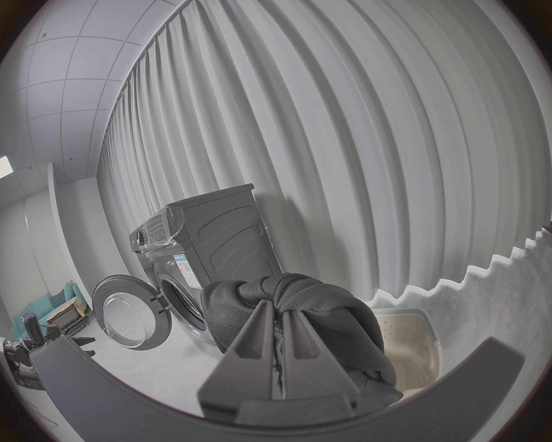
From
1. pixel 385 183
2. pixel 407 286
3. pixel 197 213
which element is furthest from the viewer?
pixel 407 286

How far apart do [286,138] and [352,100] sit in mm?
349

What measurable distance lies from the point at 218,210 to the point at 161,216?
0.17 meters

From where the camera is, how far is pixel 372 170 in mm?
601

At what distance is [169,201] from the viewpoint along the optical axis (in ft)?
3.90

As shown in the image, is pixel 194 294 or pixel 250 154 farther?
pixel 250 154

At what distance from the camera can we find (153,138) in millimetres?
1014

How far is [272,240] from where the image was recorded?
850mm

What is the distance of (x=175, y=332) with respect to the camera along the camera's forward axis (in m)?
0.97

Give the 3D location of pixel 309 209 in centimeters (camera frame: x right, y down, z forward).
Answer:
(16.7, -5.9, 74.9)

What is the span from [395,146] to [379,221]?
357 mm

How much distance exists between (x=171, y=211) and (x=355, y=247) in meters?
0.79

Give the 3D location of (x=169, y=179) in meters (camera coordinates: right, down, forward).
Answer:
(-0.881, -0.340, 1.101)

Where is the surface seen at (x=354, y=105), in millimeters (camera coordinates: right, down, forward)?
(340, -499, 522)

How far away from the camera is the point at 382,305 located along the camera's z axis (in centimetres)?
70.8

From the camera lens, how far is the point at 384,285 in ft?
2.42

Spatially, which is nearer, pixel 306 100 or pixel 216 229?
pixel 216 229

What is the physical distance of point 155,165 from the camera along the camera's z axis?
1.11 metres

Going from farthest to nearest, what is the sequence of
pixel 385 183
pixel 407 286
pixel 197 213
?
1. pixel 407 286
2. pixel 385 183
3. pixel 197 213

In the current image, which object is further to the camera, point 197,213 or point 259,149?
point 259,149

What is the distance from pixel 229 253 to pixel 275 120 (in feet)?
2.05

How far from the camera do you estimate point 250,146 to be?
76.2cm

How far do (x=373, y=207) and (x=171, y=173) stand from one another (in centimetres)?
144.3
